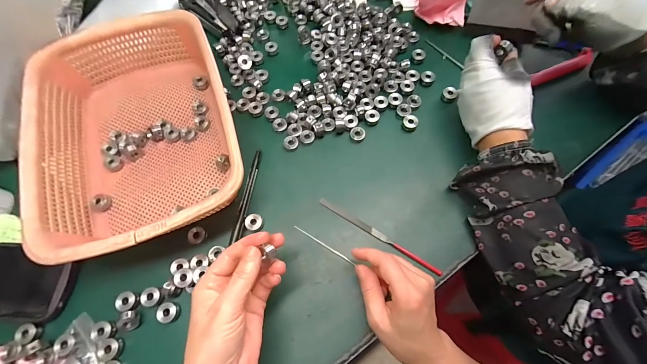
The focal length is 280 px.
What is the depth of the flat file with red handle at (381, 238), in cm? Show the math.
Opposite edges: (319, 199), (442, 273)
True span ≈ 16.4 cm
Apparent span = √((442 - 319)² + (273 - 199)²) = 144 px
Depth = focal length · true span / apparent span = 280 · 16.4 / 144 = 31.9 cm
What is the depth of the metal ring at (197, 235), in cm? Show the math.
Opposite edges: (187, 235), (206, 235)
True span ≈ 2.2 cm
Apparent span = 206 - 187 = 19 px
Depth = focal length · true span / apparent span = 280 · 2.2 / 19 = 32.4 cm
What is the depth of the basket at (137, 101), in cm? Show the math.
Opposite edges: (127, 18), (127, 248)
True span ≈ 28.1 cm
Apparent span = 248 - 18 = 230 px
Depth = focal length · true span / apparent span = 280 · 28.1 / 230 = 34.2 cm
